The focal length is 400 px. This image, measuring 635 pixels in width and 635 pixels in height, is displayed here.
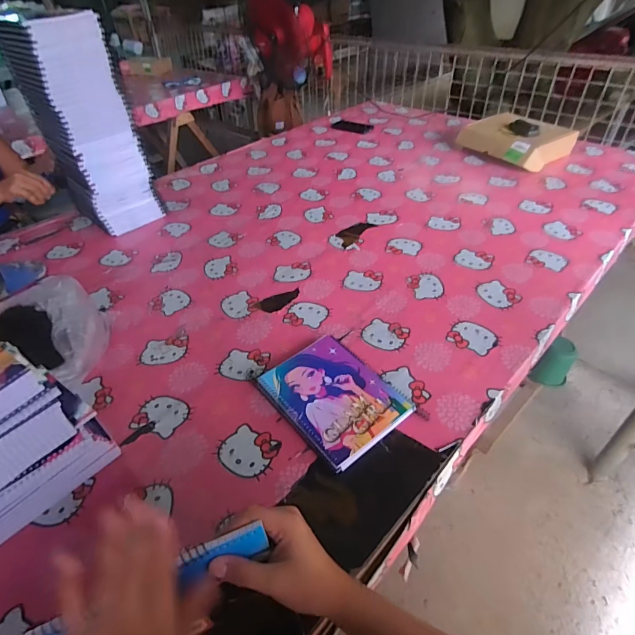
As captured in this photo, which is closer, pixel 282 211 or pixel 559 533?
pixel 282 211

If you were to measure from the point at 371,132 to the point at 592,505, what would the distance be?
5.188 feet

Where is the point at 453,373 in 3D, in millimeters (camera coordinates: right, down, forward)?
(227, 94, 673)

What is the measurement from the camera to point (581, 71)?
1384 millimetres

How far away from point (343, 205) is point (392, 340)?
557 millimetres

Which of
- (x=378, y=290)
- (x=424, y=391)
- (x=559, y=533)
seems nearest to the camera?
(x=424, y=391)

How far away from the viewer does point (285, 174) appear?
52.62 inches

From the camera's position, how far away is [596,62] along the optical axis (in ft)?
4.433

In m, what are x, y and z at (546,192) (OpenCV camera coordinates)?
(0.660, -0.362, 1.157)

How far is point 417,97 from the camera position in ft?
6.111

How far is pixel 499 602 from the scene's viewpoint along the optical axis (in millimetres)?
1181

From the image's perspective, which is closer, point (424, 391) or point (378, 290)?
point (424, 391)

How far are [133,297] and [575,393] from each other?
1.778 meters

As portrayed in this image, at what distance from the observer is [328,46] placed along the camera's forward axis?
2023 mm

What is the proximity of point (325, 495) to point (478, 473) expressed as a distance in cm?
110.5

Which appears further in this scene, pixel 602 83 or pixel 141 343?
pixel 602 83

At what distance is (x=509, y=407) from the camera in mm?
1365

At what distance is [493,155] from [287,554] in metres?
1.333

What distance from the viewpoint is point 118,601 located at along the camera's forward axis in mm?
291

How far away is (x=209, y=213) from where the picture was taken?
1155mm

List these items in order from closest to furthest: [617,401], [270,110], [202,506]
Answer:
[202,506] < [617,401] < [270,110]

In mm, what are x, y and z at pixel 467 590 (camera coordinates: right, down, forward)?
(445, 809, 1191)

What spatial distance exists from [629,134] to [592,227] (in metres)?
0.724
